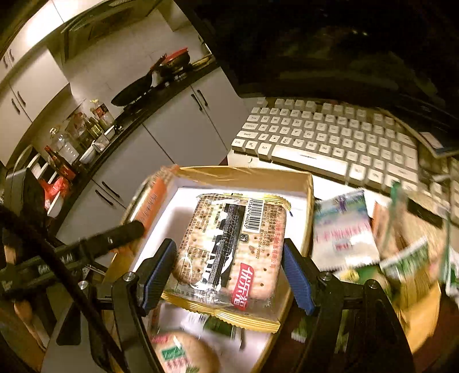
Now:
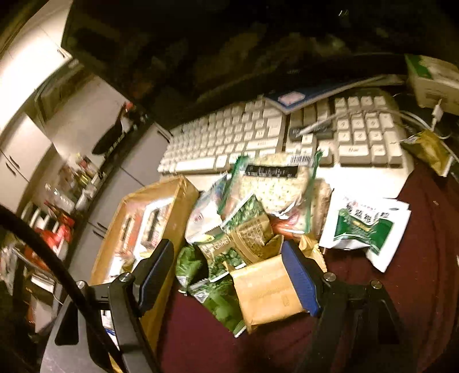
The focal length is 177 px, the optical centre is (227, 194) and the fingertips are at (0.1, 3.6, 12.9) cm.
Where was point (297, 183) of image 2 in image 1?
[443, 237]
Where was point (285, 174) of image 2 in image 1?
[435, 222]
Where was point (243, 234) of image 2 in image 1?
[416, 283]
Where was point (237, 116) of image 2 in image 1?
[367, 123]
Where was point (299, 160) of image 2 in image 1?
[442, 212]
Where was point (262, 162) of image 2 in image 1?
[417, 201]
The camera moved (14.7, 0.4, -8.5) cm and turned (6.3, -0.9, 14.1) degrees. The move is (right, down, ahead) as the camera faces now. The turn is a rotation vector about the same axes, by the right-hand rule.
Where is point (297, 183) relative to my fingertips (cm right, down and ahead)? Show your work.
In image 1: (443, 237)
Lens distortion: too large to triangulate
Depth: about 14.1 cm
Right of the camera: about 5.8 cm
Down from the camera: about -0.9 cm
Offset = (right, down, depth) - fingertips = (5.8, -0.9, 14.1) - (0.1, 3.6, 12.9) = (5.7, -4.5, 1.2) cm
Between the fingers? no
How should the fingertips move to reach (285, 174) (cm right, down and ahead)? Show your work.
In image 1: (435, 222)
Lens distortion: too large to triangulate
Depth: about 15.4 cm
Right of the camera: about 5.2 cm
Down from the camera: about -1.8 cm
Offset = (right, down, depth) - fingertips = (5.2, -1.8, 15.4) - (0.1, 3.6, 12.9) = (5.1, -5.4, 2.5) cm
Between the fingers? no
